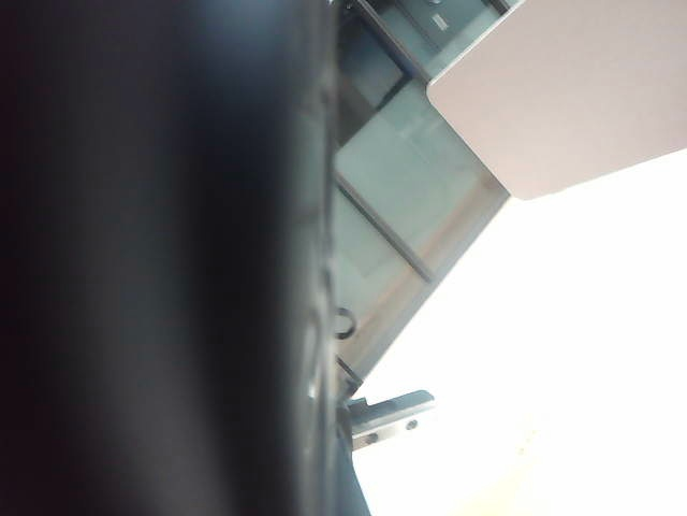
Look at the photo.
Depth to the spot at pixel (624, 281), please. (in cm) Return JSON. -> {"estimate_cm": 59.3}
distance camera the spot at pixel (524, 313)
(in cm) Return JSON. -> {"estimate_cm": 69.9}
Depth to the spot at pixel (585, 277), please. (in cm) Return JSON. -> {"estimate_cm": 65.5}
Which has the larger depth value, the spot at pixel (555, 369) or the spot at pixel (646, 427)? Return JSON. -> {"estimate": "spot at pixel (555, 369)"}
Depth comparison between the spot at pixel (550, 243) and the spot at pixel (657, 276): which is farther? Return JSON. -> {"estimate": "spot at pixel (550, 243)"}
